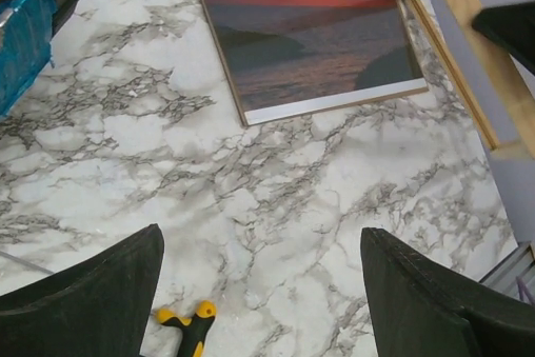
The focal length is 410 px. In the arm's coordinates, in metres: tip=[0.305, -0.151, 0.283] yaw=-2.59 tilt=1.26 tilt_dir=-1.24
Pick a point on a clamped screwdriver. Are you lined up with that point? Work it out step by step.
Clamped screwdriver: pixel (193, 326)
Going straight down, the gripper lands at: (99, 286)
Offset right in the picture ~ 0.084 m
Offset up in the picture ~ -0.033 m
Picture right, in the arm's axes = (cos(yaw), sin(yaw)) = (cos(-2.59), sin(-2.59)) = (-0.852, -0.524)
Picture up, in the arm's axes = (-sin(yaw), cos(yaw)) = (0.524, -0.852)
Move = offset right * picture right + offset up * picture up = 0.084 * (-0.852, -0.524) + (-0.033) * (0.524, -0.852) = (-0.089, -0.016) m
Goal = tip + move = (0.305, -0.151) + (-0.089, -0.016) = (0.216, -0.167) m
Distance to move = sqrt((-0.089)**2 + (-0.016)**2) = 0.090 m
Lined up (within 0.02 m)? 0.090 >= 0.02, so no
